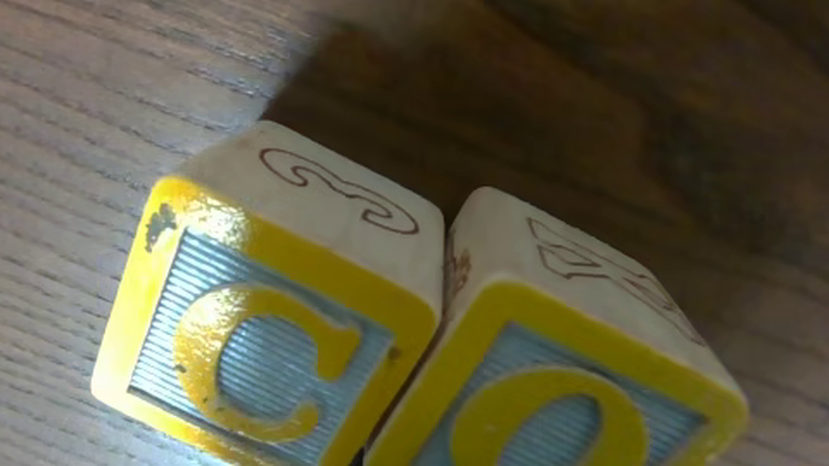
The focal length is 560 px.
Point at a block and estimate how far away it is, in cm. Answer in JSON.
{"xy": [278, 304], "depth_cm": 5.4}
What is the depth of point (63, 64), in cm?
7.8
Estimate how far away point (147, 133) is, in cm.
8.0
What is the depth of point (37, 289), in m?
0.094
